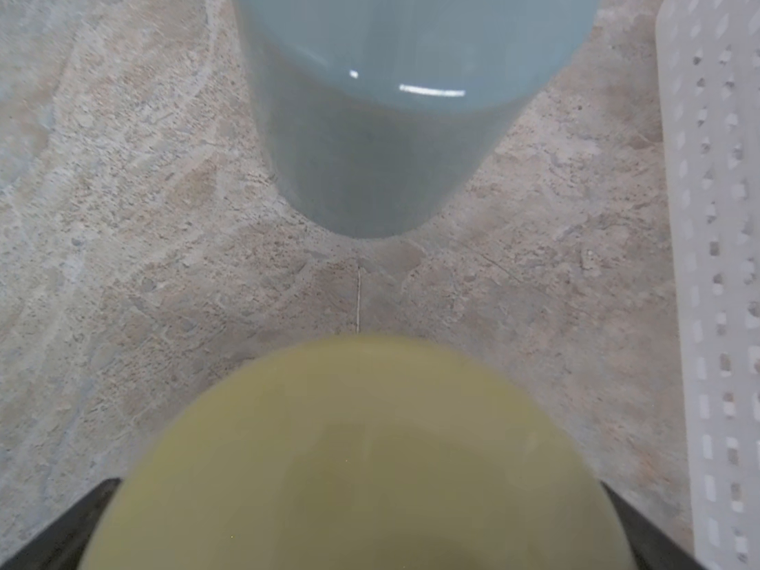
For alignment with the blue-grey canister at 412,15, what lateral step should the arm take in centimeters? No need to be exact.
The TCP must translate sideways to align with the blue-grey canister at 412,15, by 1 cm right.
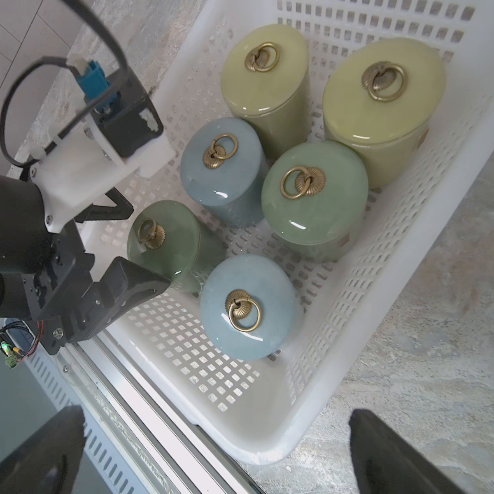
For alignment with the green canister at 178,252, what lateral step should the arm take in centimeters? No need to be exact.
The TCP must translate sideways to align with the green canister at 178,252, by 4 cm left.
